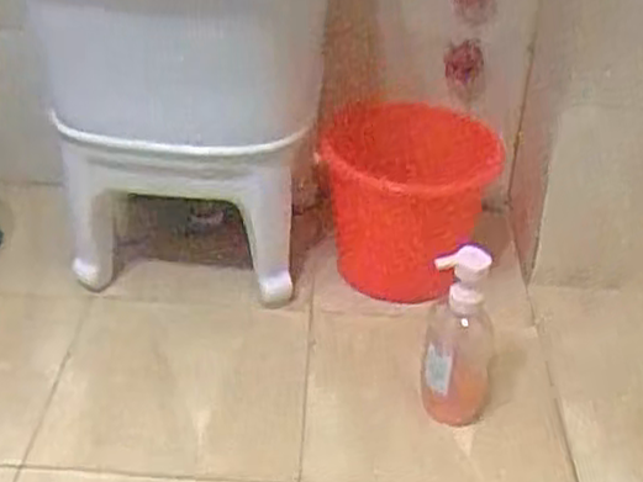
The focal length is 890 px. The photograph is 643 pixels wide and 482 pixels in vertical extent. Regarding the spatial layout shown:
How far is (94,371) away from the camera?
111.0cm

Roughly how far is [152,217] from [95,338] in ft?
0.592

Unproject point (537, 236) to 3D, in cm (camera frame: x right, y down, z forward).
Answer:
(31.2, -0.7, 129.6)

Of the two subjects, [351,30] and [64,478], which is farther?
[351,30]

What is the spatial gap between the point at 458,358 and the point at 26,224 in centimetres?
65.7

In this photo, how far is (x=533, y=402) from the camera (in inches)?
42.06

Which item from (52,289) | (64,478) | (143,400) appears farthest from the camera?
(52,289)

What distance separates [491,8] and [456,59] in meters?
0.087

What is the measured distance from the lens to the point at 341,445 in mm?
1024

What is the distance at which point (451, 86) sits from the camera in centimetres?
135.9

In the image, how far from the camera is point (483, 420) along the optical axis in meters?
1.052

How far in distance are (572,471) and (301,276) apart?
0.415 meters

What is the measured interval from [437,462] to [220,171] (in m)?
0.424

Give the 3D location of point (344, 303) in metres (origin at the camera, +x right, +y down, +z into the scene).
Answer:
(0.030, 0.082, 1.161)

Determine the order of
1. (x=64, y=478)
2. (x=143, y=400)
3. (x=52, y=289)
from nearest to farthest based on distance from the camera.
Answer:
(x=64, y=478) < (x=143, y=400) < (x=52, y=289)

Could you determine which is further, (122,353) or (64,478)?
(122,353)

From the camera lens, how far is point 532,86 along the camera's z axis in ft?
4.212

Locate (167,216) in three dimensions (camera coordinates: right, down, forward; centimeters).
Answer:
(-20.7, -3.3, 118.1)

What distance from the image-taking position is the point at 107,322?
1.156 meters

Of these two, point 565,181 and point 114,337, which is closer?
point 114,337

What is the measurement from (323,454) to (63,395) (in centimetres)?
33.3

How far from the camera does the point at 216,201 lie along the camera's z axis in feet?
3.675

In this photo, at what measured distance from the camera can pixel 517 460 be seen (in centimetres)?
103.4
